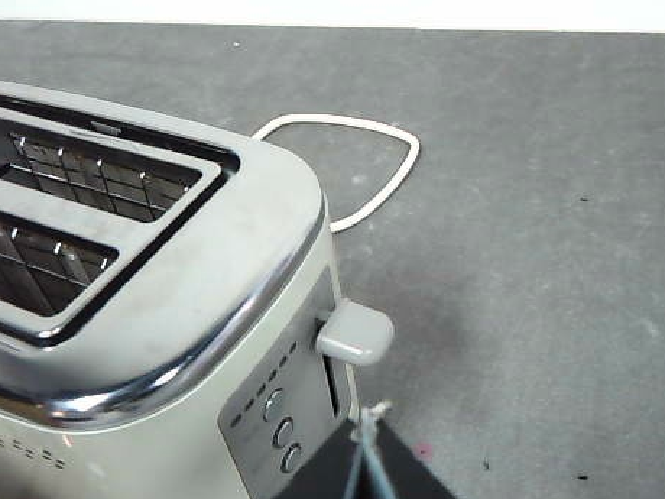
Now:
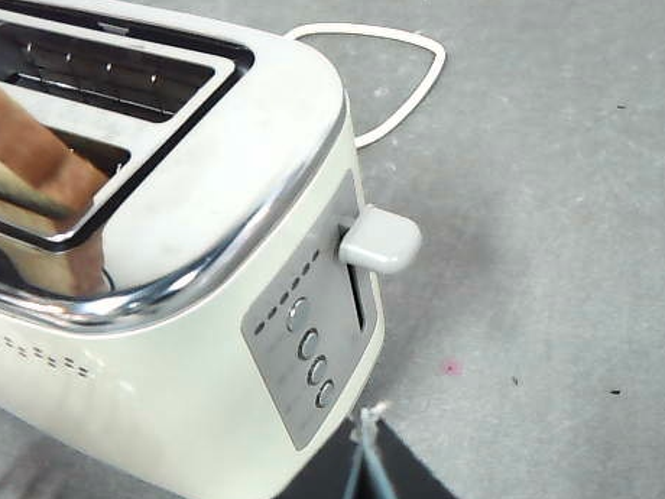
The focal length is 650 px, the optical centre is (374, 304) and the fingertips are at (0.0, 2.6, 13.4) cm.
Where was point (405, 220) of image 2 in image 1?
[379, 313]
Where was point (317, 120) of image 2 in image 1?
[297, 222]
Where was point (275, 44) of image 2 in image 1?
[260, 149]
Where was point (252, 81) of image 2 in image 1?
[237, 185]
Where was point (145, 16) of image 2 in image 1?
[137, 119]
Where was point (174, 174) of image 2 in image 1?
[159, 273]
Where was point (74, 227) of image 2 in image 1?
[60, 324]
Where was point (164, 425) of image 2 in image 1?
out of view
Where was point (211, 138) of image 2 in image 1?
[197, 239]
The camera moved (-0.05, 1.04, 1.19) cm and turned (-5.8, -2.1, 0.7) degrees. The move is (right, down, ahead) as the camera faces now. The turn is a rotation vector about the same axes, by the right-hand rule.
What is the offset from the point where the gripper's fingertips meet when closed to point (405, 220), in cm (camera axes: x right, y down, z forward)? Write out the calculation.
Match in image 1: (379, 313)
Lens distortion: small
Without the rotation = (379, 313) rotated by (5.8, 2.1, -0.7) degrees = (403, 247)
Disparity in y = 247 - 220 = 27 px
Pixels from centre = 247 - 304 = -57 px
Depth = (focal length * move down - pixels from centre * move ahead) / disparity = (650 * 1.04 - (-57) * 1.19) / 27 = (676 - (-67.83)) / 27 = 743.83 / 27 = 27.5 cm
Right of the camera = (x - centre x) * depth / focal length = (405 - 374) * 27.5 / 650 = 1.3 cm
Down from the camera = (y - centre y) * depth / focal length = (220 - 304) * 27.5 / 650 = -3.6 cm
From the fingertips = (right, down, depth) - fingertips = (1.3, -3.6, 27.5) - (0.0, 2.6, 13.4) = (1.3, -6.2, 14.1) cm
Would the fingertips close on that exact spot? no
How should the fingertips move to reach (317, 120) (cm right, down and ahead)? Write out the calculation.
Match in image 1: (297, 222)
Lens distortion: small
Without the rotation = (297, 222) rotated by (5.8, 2.1, -0.7) degrees = (318, 155)
Disparity in y = 155 - 120 = 35 px
Pixels from centre = 155 - 304 = -149 px
Depth = (focal length * move down - pixels from centre * move ahead) / disparity = (650 * 1.04 - (-149) * 1.19) / 35 = (676 - (-177.31)) / 35 = 853.31 / 35 = 24.4 cm
Right of the camera = (x - centre x) * depth / focal length = (317 - 374) * 24.4 / 650 = -2.1 cm
Down from the camera = (y - centre y) * depth / focal length = (120 - 304) * 24.4 / 650 = -6.9 cm
From the fingertips = (right, down, depth) - fingertips = (-2.1, -6.9, 24.4) - (0.0, 2.6, 13.4) = (-2.1, -9.5, 11.0) cm
Would the fingertips close on that exact spot? no
